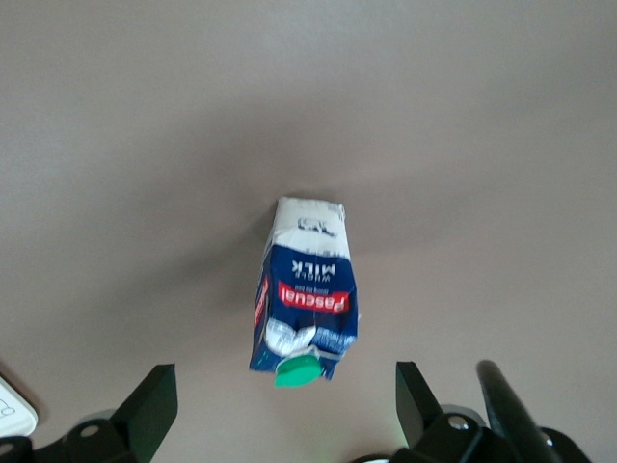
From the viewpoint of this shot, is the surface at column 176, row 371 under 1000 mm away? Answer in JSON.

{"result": true}

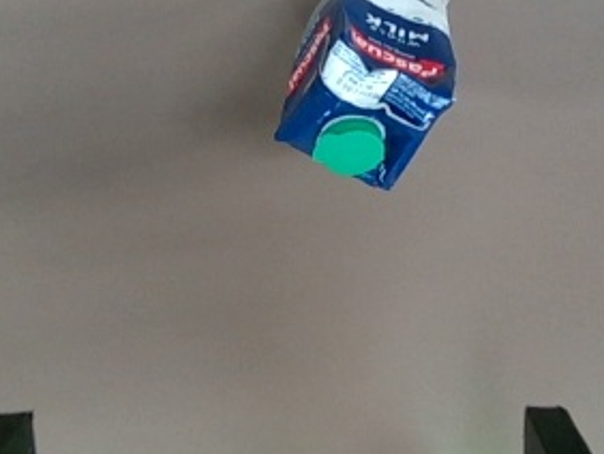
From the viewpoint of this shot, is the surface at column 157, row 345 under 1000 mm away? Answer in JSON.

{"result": true}

